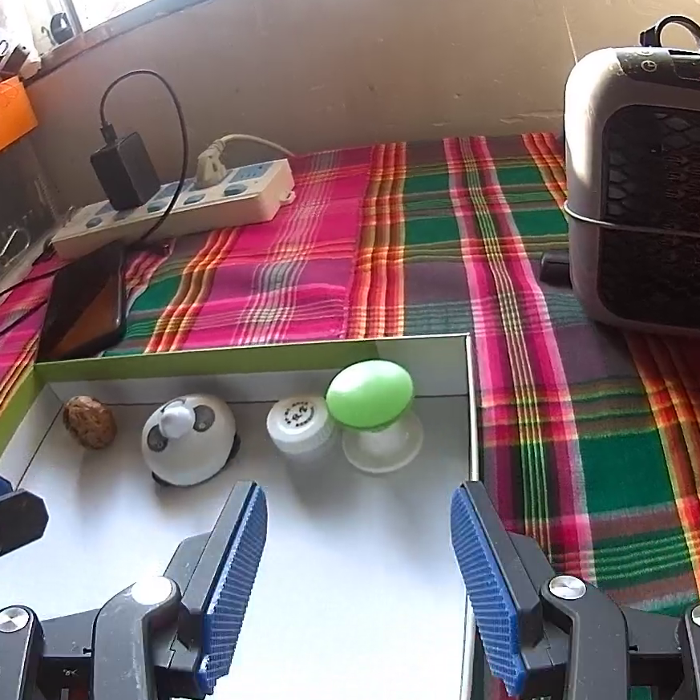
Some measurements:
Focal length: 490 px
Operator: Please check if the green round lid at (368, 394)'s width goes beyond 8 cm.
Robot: No.
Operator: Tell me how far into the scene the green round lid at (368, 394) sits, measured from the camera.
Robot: 17.9 cm.
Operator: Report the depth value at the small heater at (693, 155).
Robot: 14.1 cm.
